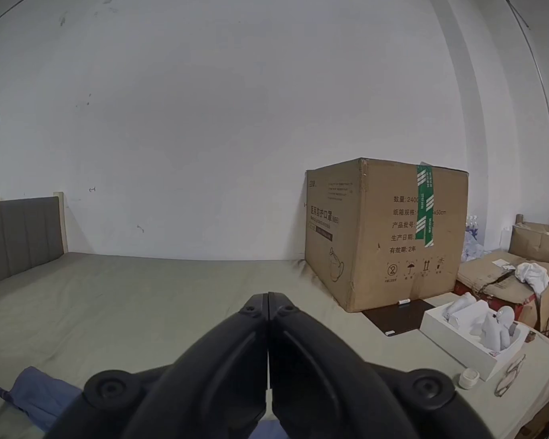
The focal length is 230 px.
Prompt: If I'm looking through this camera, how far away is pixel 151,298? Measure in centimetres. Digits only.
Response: 69.8

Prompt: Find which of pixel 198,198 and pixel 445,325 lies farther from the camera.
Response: pixel 198,198

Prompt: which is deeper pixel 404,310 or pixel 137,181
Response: pixel 137,181

